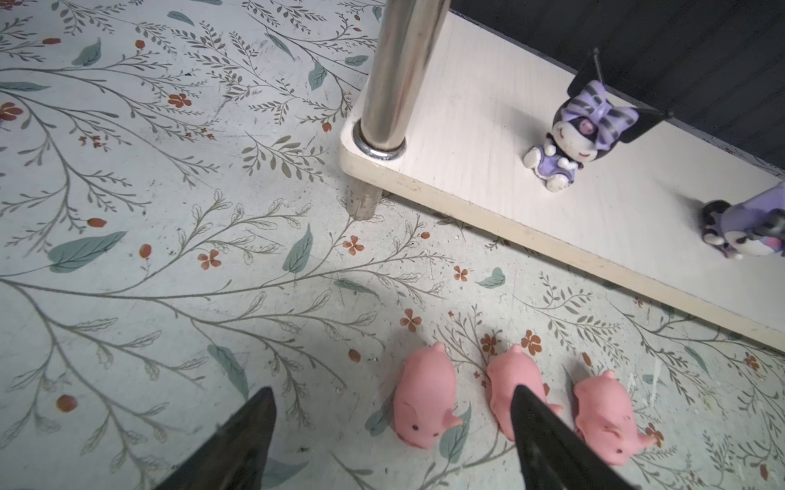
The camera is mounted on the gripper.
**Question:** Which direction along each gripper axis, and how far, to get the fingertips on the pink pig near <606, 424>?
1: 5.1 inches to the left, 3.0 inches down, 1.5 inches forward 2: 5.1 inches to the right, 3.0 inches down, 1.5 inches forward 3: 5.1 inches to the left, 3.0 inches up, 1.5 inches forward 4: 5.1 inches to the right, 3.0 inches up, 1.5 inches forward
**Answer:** 2

